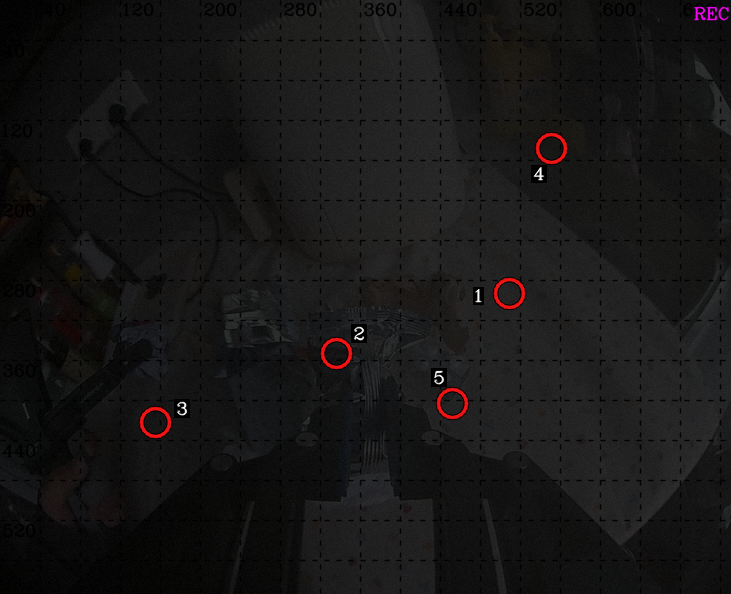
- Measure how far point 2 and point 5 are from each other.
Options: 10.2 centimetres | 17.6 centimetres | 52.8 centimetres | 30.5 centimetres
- 10.2 centimetres
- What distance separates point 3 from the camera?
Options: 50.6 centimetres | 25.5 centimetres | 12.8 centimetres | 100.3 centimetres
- 25.5 centimetres
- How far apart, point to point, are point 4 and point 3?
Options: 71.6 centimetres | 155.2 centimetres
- 71.6 centimetres
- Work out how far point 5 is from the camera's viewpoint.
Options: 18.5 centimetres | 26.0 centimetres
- 18.5 centimetres
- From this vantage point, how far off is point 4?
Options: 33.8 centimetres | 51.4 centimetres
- 33.8 centimetres
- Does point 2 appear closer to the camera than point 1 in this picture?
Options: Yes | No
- Yes
